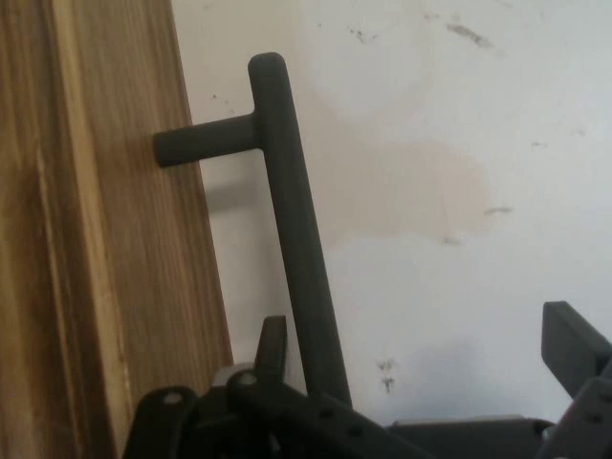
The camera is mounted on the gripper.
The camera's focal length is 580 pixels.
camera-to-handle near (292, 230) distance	8.3 in.
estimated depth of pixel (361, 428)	4.0 in.
